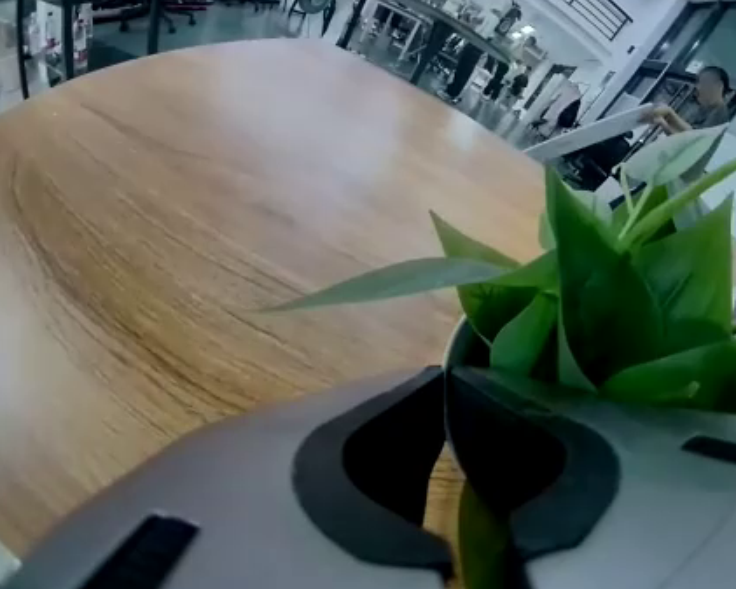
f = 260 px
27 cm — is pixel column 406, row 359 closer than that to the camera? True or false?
True.
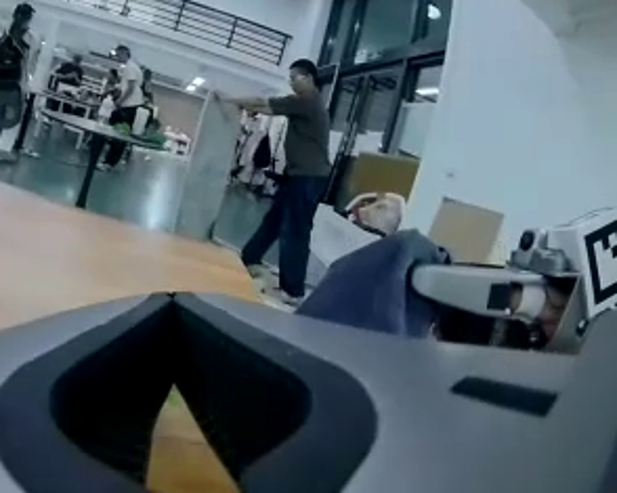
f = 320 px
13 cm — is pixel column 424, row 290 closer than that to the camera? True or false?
False.
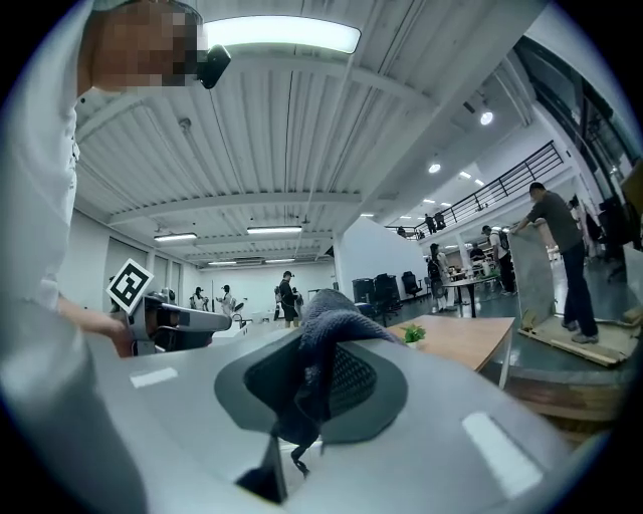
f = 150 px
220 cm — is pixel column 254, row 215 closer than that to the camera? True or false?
False.
